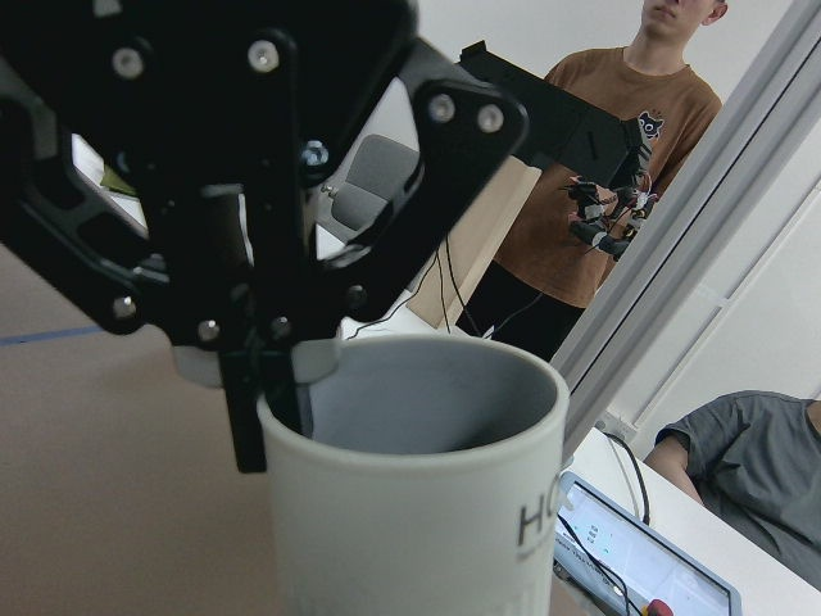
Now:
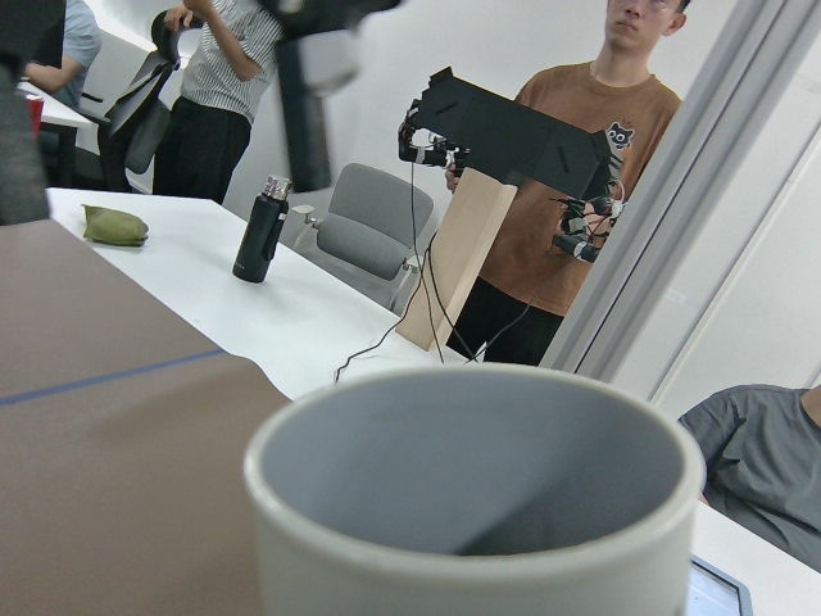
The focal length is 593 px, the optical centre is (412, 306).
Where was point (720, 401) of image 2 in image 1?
[725, 404]
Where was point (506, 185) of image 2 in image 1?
[530, 167]
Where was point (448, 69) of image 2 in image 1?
[481, 43]
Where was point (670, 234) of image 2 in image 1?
[705, 226]
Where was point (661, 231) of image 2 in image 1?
[696, 223]
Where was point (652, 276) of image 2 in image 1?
[682, 268]
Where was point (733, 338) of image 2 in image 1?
[743, 342]
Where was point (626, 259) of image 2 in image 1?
[656, 249]
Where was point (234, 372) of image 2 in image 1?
hidden
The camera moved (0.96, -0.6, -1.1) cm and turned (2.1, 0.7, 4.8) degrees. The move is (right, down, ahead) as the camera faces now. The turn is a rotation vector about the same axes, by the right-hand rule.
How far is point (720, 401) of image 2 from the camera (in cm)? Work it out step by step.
In image 1: (725, 404)
Lens distortion: small
Without the rotation = (725, 404) rotated by (-2.1, -0.7, -4.8) degrees = (726, 399)
Disparity in x = 726 - 720 = 6 px, too small to triangulate
Estimated depth ≈ 142.1 cm
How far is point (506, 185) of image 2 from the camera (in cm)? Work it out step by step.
In image 1: (530, 167)
Lens distortion: small
Without the rotation = (530, 167) rotated by (-2.1, -0.7, -4.8) degrees = (511, 181)
Disparity in x = 511 - 506 = 5 px, too small to triangulate
Estimated depth ≈ 120.5 cm
